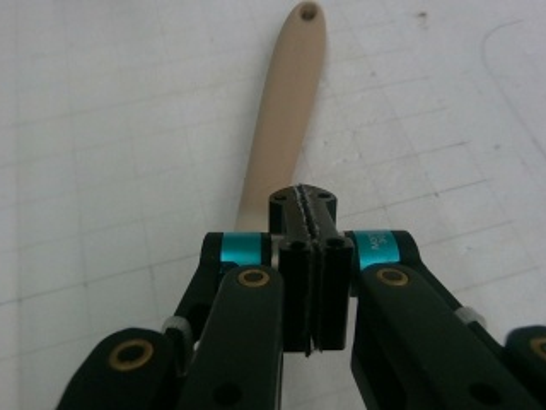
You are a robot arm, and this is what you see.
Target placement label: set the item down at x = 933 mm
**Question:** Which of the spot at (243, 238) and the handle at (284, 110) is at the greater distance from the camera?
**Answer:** the handle at (284, 110)

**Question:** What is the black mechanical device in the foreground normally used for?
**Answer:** It is a gripper, used for grasping and moving objects.

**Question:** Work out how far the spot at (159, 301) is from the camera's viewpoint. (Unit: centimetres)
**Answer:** 13.1 centimeters

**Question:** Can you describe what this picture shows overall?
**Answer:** A black robotic gripper with teal bands and brass-coloured fittings reaches in from the bottom of the view, its jaws close together. Beyond it, a long beige object with a rounded end and a hole near the tip lies on a pale surface marked with faint grid lines. A few dark specks and thin lines mark the surface.

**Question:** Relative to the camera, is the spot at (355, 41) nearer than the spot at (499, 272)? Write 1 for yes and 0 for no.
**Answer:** 0

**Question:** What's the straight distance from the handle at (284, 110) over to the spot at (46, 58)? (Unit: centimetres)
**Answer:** 12.0 centimeters

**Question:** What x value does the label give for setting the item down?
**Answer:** The label gives an x value of 933 mm.

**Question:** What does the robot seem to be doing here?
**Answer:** It seems to be reaching for or handling the long beige object on the pale surface.

